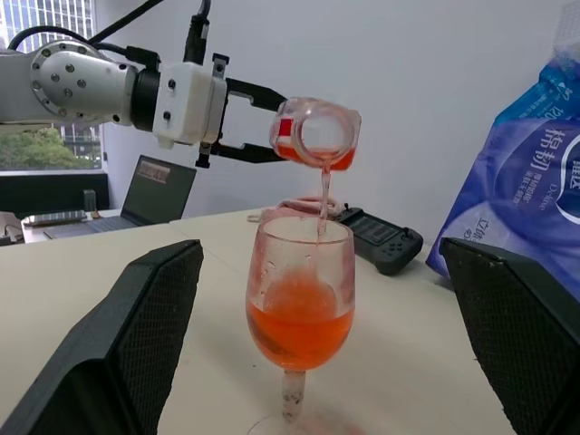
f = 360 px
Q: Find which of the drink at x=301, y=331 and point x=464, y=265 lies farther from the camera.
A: drink at x=301, y=331
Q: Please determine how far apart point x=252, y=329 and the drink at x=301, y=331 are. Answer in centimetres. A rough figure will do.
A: 3
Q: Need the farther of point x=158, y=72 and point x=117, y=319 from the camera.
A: point x=158, y=72
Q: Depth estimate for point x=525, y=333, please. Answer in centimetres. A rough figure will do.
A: 7
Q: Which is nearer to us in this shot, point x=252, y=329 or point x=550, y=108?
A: point x=252, y=329
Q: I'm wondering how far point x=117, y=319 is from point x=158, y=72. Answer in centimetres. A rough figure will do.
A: 27
